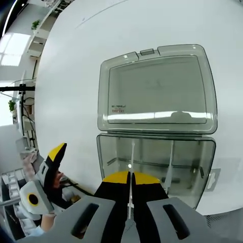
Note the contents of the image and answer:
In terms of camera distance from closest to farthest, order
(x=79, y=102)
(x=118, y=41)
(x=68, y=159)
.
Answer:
1. (x=118, y=41)
2. (x=79, y=102)
3. (x=68, y=159)

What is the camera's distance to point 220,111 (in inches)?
4.13

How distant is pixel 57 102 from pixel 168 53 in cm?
34.3

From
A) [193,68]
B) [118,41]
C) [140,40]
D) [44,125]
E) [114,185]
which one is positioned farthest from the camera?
[44,125]

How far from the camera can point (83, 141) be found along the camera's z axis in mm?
250

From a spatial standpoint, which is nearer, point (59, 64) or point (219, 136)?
point (219, 136)

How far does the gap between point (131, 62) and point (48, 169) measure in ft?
0.82

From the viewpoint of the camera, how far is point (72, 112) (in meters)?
0.27

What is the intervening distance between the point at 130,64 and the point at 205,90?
0.361 feet

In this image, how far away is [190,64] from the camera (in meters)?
0.10

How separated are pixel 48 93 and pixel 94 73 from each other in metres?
0.29

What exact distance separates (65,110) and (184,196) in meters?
0.36

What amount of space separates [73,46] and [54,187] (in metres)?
0.42

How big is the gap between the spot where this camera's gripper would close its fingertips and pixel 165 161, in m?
0.06

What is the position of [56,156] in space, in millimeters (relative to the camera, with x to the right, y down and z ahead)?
(-126, 65, 171)

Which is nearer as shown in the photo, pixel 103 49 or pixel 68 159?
pixel 103 49

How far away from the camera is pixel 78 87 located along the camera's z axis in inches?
9.67

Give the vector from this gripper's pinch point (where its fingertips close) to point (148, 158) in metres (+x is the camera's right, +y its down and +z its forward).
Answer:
(0.029, -0.002, 0.044)

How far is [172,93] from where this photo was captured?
119 millimetres

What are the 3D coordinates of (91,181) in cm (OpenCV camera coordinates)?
(-8.7, 16.6, 25.8)

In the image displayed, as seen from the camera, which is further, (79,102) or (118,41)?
(79,102)

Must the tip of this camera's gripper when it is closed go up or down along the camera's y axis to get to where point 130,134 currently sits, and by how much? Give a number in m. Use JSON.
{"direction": "up", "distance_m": 0.048}

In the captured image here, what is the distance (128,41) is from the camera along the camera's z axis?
16.9cm

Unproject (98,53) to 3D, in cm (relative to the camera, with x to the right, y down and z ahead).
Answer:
(-5.5, -15.4, 20.7)

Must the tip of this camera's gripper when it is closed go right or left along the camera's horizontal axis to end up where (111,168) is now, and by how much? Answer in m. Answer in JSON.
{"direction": "left", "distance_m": 0.035}

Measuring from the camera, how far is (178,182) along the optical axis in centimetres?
14.2

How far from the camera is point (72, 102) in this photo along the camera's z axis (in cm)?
26.2
